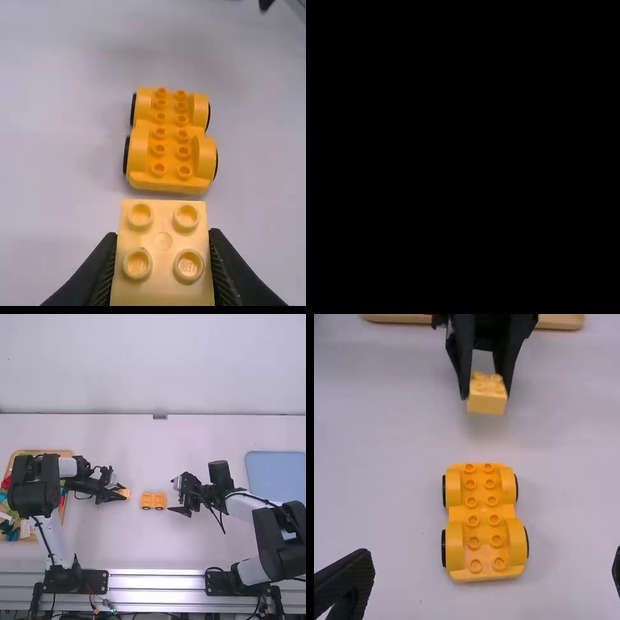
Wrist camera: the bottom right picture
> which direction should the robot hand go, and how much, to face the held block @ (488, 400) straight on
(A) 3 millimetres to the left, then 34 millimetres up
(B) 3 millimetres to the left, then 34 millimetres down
(A) 3 millimetres to the left, then 34 millimetres up
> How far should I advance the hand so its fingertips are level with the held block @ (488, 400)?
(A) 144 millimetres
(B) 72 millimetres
(A) 144 millimetres
